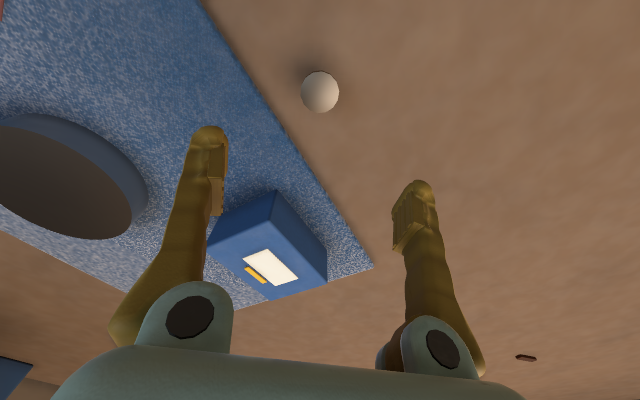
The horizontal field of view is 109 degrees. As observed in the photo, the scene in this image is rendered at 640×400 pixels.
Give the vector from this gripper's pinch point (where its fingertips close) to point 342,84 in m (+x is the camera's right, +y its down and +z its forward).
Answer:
(0.030, -0.135, 0.163)

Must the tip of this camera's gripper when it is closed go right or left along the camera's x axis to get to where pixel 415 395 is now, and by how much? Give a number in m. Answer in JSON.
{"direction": "right", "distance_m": 0.018}

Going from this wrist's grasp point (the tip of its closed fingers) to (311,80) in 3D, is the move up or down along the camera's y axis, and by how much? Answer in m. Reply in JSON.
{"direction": "up", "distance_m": 0.116}

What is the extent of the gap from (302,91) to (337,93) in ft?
0.13

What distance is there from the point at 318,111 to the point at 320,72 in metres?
0.04

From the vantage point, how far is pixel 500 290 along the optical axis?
1.959ft

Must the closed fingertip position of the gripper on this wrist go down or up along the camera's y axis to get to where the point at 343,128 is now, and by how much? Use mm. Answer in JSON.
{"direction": "up", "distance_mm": 89}

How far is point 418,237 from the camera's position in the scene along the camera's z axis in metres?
0.10

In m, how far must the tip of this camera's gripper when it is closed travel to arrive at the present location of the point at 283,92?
0.22

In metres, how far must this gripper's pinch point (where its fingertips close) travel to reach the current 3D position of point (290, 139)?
0.22

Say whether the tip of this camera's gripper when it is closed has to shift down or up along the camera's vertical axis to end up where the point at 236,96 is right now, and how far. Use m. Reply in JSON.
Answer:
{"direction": "up", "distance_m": 0.118}

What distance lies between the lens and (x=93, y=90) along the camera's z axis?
29.1cm

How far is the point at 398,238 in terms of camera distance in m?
0.12

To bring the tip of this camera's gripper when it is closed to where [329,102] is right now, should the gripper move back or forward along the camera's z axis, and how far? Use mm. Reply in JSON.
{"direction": "forward", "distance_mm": 130}

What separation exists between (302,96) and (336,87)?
0.04 meters

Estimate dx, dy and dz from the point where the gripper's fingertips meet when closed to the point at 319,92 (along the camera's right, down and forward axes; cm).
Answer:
(0.0, -10.5, 12.1)

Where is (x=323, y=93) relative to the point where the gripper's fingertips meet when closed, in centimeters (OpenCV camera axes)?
(0.5, -10.5, 12.2)

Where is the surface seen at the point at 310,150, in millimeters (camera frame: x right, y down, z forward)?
(-15, -77, 355)

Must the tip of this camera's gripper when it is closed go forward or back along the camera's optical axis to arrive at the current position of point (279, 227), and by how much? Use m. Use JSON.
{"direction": "forward", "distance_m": 0.204}

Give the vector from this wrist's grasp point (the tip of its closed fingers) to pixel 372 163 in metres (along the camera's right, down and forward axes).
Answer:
(0.085, -0.044, 0.234)
